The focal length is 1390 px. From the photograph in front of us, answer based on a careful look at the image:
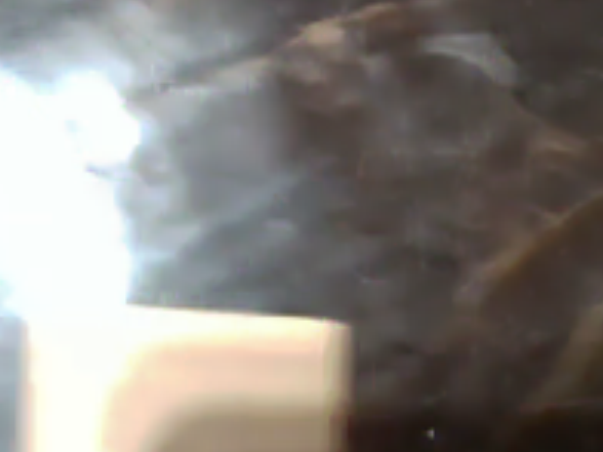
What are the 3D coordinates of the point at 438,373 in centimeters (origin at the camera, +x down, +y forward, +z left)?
(2.9, 28.1, -2.6)

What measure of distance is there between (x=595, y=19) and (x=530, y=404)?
7.7 centimetres

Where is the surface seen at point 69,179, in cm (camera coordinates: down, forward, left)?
(-0.9, 27.5, 4.6)

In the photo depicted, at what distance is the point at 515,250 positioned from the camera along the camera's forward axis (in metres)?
0.285

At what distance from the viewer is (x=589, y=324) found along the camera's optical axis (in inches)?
11.25

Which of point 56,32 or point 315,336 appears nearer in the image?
point 315,336

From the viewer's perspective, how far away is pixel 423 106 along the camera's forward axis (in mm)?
285

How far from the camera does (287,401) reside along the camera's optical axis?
0.751 ft

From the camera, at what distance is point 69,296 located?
27.3 centimetres

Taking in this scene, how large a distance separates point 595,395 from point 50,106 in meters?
0.121

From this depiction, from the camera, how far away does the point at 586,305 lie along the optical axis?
286mm

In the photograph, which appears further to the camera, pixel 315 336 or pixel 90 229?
pixel 90 229

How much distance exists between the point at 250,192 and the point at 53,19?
0.172ft

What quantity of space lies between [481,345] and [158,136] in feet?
0.248

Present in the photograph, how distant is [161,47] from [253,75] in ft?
0.063

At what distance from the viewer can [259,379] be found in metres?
0.229

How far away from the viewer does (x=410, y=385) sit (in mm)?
280

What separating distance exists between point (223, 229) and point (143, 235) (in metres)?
0.016

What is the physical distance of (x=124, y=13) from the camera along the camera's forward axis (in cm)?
27.9

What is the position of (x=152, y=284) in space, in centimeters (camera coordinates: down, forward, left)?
(1.2, 27.5, 2.9)
